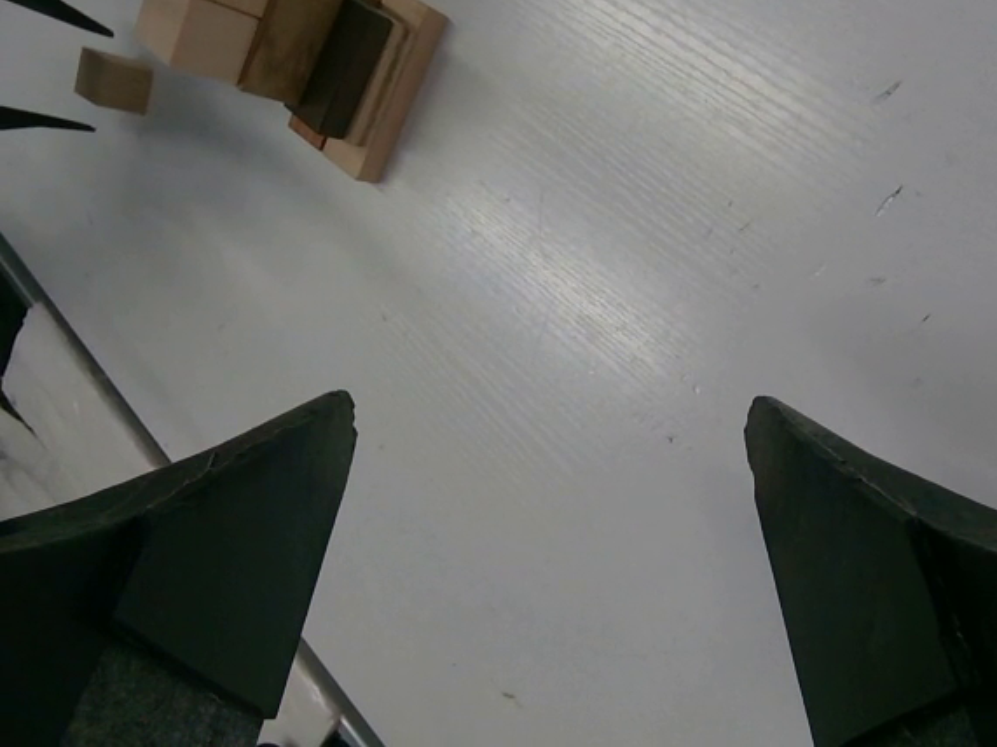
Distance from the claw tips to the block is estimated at 43.1 cm.
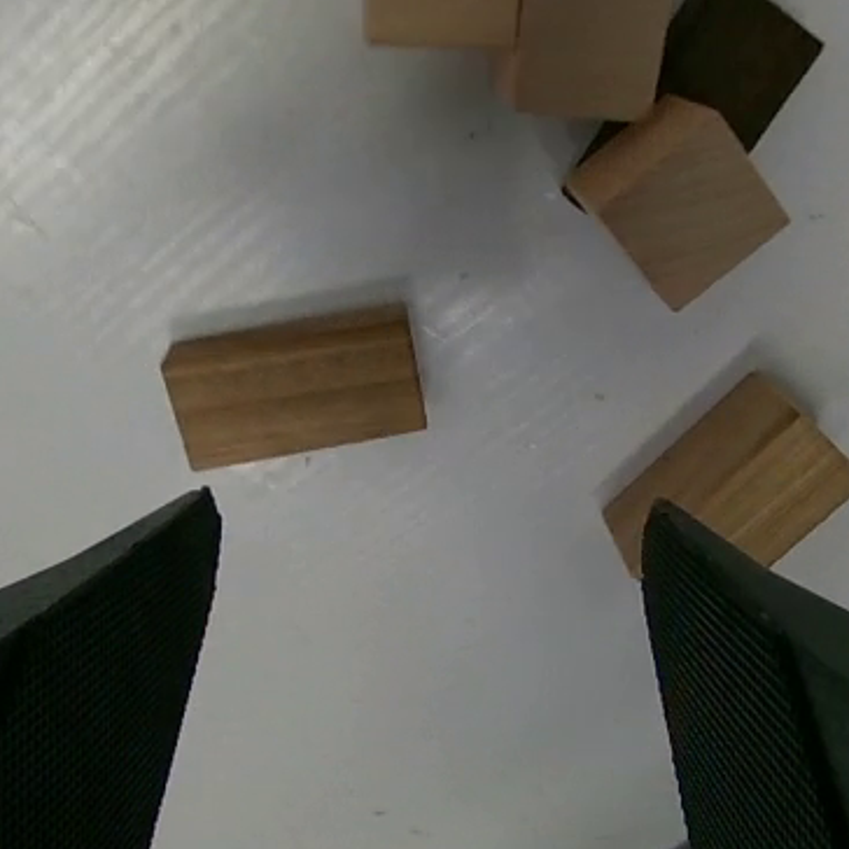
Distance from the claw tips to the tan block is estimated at 8.1 cm.
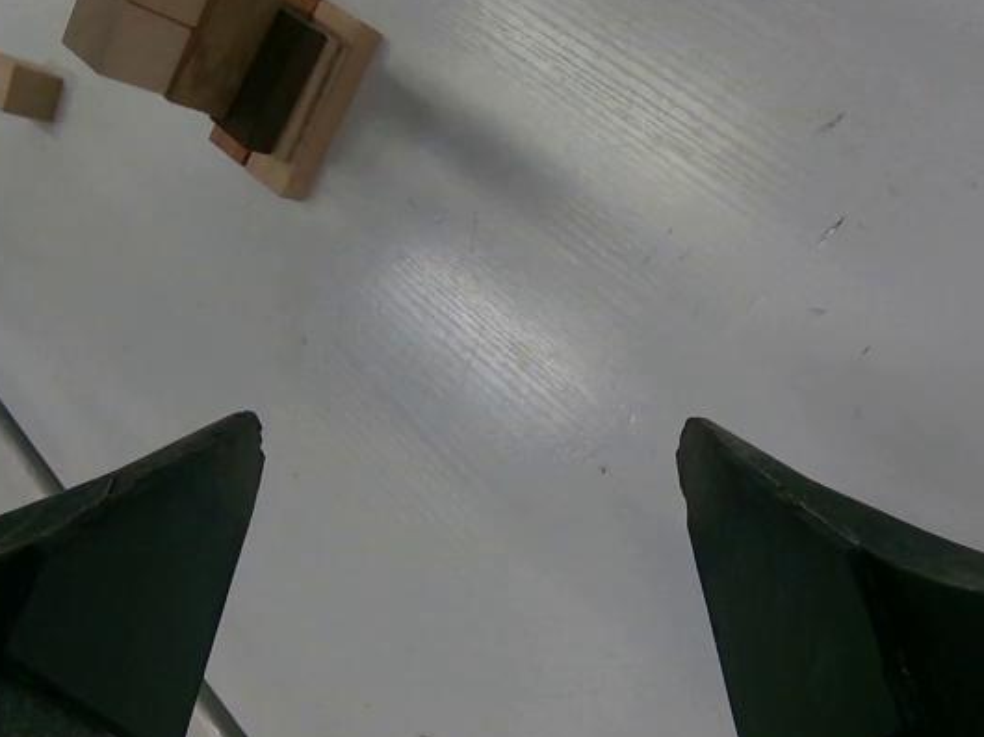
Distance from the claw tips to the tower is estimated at 23.0 cm.
